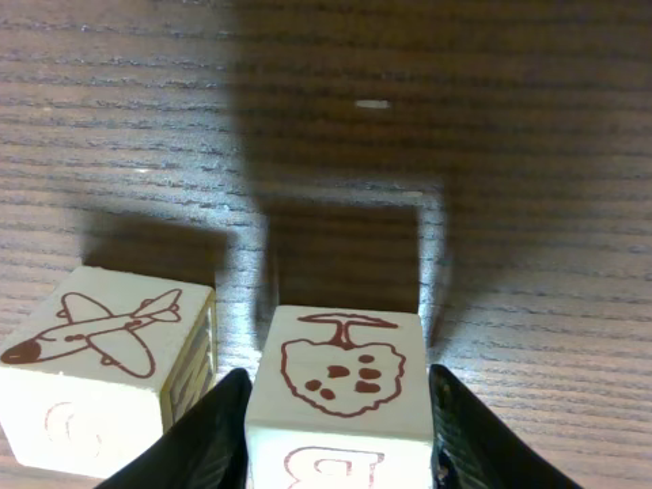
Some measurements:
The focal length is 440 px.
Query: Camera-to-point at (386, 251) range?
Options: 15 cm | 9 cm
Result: 9 cm
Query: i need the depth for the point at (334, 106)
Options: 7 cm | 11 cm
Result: 7 cm
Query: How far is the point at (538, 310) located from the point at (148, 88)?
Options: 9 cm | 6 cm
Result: 9 cm
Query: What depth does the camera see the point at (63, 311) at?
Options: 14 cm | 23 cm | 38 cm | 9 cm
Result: 9 cm
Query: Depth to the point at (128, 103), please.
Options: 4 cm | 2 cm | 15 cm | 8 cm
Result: 8 cm
